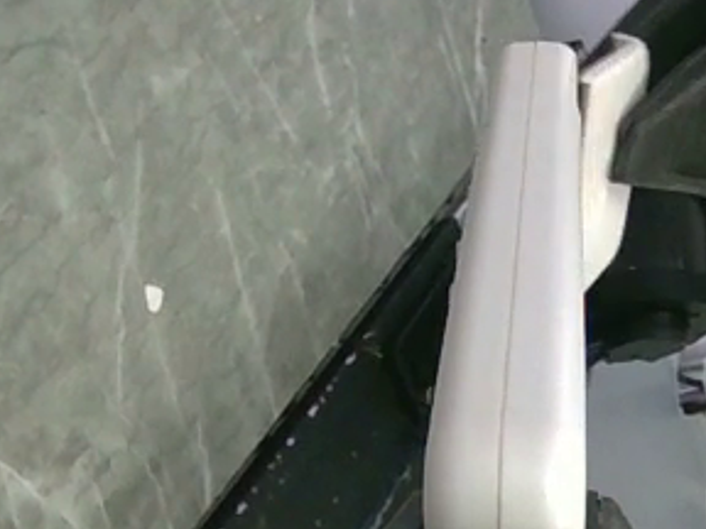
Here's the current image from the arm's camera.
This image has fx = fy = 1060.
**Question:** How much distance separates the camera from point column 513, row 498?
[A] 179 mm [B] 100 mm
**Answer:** B

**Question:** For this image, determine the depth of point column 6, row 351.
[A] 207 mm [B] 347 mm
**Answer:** B

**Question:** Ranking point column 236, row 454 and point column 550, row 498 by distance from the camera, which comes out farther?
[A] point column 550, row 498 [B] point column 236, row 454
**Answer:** B

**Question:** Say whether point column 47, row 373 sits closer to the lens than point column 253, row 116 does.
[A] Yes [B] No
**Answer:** A

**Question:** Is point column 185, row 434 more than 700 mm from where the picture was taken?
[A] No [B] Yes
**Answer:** A

